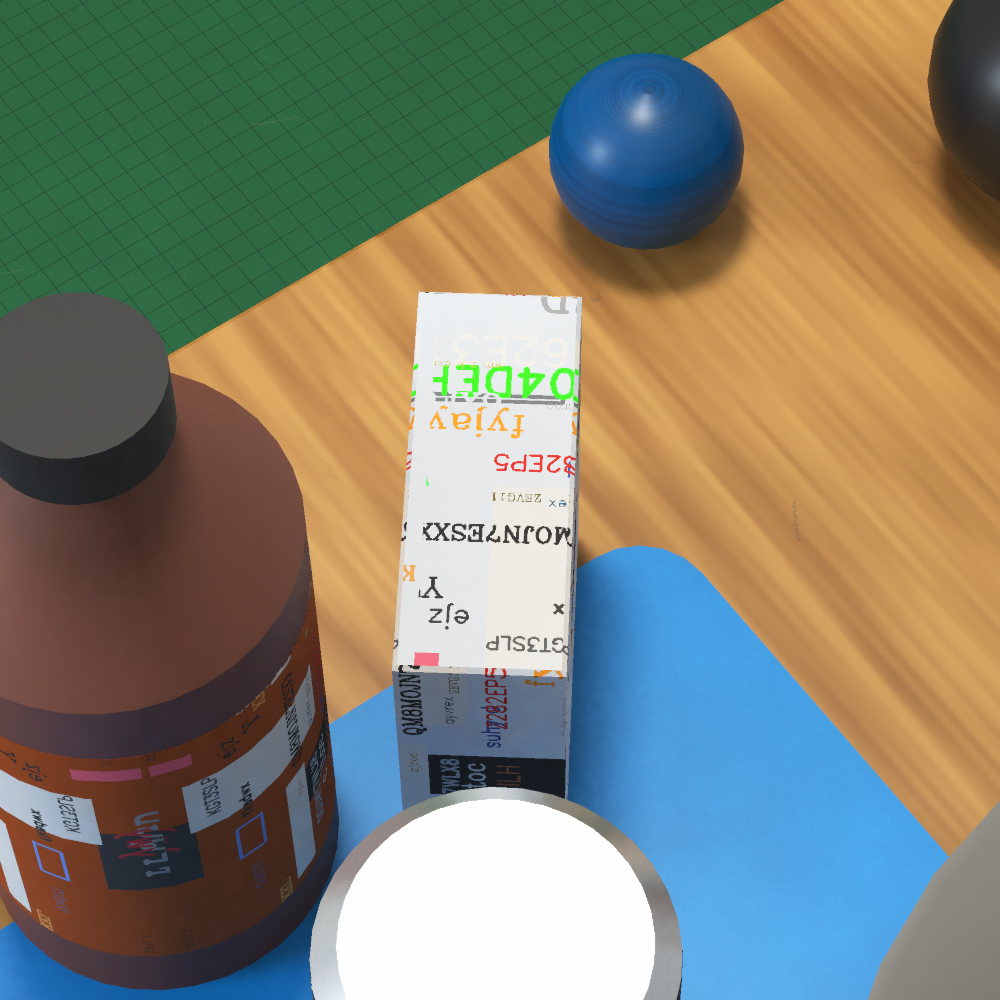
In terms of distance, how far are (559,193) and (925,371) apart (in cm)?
8.3

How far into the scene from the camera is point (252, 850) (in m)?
0.597

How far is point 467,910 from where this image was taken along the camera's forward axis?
0.490 metres

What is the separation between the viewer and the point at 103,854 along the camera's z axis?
0.582 metres

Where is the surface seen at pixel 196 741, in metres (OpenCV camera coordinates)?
(-0.049, 0.039, 0.555)

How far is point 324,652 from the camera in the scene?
0.667 meters

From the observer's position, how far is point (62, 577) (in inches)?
20.84

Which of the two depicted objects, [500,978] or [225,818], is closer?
[500,978]

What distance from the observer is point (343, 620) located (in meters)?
0.670

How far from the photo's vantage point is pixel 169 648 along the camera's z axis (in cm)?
53.7

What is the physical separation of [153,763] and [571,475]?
0.293ft

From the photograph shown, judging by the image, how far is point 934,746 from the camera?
65.5cm

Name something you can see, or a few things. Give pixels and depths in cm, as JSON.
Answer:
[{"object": "ball", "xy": [646, 151], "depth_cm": 68.5}, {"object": "box", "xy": [489, 546], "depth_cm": 58.2}]

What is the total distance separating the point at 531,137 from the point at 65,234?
0.245m

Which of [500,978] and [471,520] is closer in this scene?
[500,978]

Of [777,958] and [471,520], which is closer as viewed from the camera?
[471,520]

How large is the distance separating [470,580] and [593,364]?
13.1 centimetres

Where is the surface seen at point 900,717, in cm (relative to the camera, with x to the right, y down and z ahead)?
(7.6, 4.1, 65.8)
